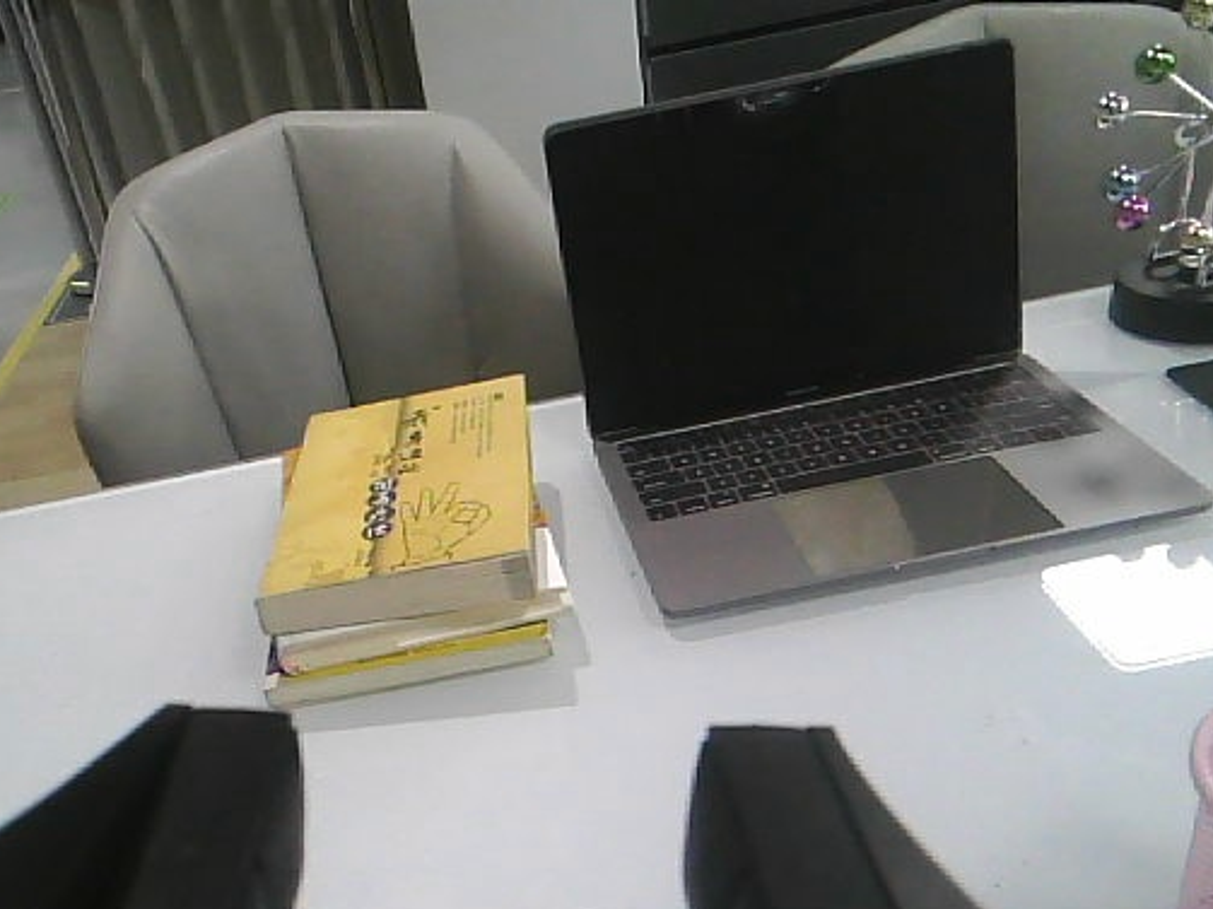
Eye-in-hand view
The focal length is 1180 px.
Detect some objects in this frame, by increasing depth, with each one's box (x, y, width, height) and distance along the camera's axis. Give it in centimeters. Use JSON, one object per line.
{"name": "yellow book", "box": [263, 620, 289, 89], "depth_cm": 61.9}
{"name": "yellow book", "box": [256, 376, 279, 258], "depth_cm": 65.3}
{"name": "laptop", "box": [545, 41, 668, 576], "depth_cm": 78.2}
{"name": "gray upholstered chair", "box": [77, 111, 504, 374], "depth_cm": 110.4}

